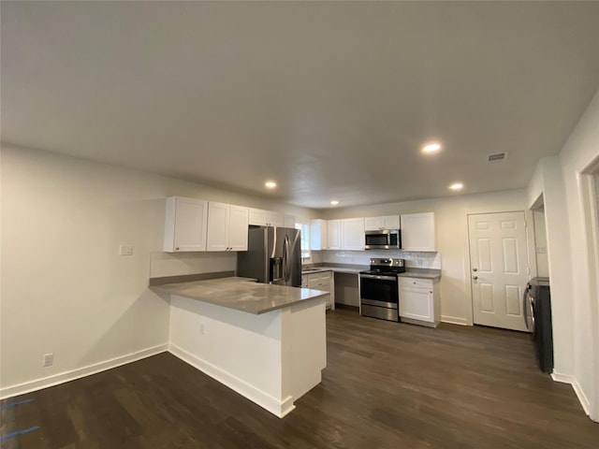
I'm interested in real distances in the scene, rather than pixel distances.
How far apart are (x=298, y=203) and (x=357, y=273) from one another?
2.01 metres

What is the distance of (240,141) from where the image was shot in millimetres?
2371

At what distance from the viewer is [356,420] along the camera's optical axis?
2100mm

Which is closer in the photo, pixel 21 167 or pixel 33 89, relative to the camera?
pixel 33 89

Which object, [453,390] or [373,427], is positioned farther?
[453,390]

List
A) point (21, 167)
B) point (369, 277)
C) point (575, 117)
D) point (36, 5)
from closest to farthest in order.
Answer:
point (36, 5) < point (575, 117) < point (21, 167) < point (369, 277)

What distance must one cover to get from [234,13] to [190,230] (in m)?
2.94

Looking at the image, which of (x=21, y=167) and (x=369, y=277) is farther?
(x=369, y=277)

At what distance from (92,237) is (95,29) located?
253 cm

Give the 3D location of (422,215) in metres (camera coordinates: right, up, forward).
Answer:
(2.42, 0.17, 4.99)

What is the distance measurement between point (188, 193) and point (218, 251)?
0.99 meters

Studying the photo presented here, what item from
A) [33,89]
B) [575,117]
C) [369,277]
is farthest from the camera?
[369,277]

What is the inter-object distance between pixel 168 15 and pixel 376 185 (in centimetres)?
343

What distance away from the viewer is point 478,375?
285cm

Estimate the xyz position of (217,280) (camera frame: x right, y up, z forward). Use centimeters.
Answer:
(-128, -87, 397)

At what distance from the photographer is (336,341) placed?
3807mm

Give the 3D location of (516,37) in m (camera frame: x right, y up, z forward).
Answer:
(1.03, 0.89, 1.21)

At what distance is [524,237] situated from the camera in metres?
4.31

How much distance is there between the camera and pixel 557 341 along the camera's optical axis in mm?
2693

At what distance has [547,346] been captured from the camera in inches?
112

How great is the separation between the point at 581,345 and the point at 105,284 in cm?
497

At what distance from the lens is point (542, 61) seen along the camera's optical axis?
1361mm

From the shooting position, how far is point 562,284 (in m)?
2.63
